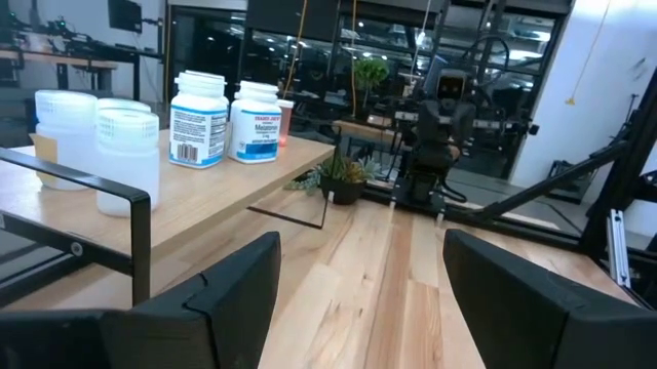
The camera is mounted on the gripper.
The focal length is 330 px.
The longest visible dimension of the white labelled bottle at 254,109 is 8.3 cm.
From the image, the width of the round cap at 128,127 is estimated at 2.2 cm.
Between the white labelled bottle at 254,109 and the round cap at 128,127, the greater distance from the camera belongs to the white labelled bottle.
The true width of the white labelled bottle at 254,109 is 5.2 cm.
